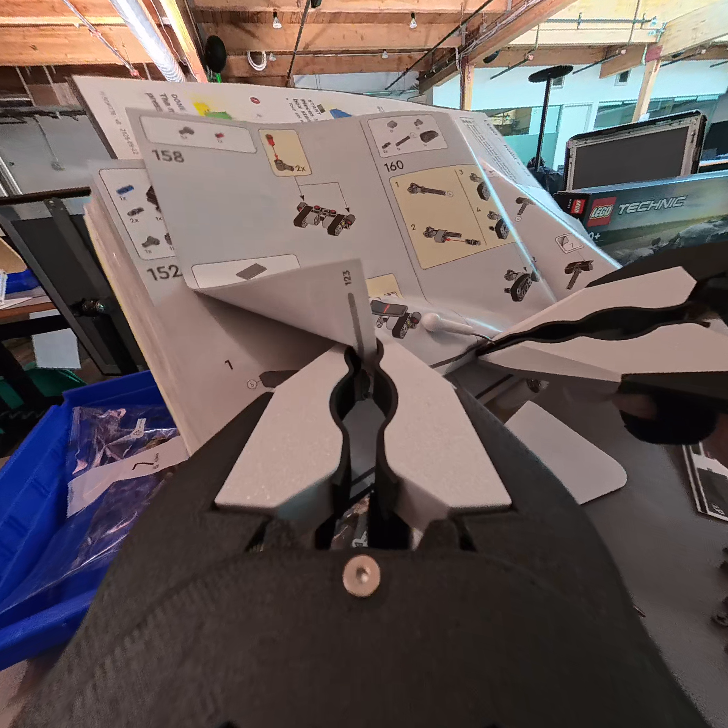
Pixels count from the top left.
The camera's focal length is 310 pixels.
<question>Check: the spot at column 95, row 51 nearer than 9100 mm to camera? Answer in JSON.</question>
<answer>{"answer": true}</answer>
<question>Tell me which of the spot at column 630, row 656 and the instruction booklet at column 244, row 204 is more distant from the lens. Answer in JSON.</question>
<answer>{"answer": "instruction booklet at column 244, row 204"}</answer>
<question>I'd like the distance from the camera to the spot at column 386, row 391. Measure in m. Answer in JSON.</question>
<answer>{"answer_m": 0.099}</answer>
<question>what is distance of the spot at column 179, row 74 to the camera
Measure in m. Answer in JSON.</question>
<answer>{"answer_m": 4.237}</answer>
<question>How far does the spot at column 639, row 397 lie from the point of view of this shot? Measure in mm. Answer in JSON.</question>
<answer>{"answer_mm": 145}</answer>
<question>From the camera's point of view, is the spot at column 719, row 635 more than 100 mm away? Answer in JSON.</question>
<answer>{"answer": true}</answer>
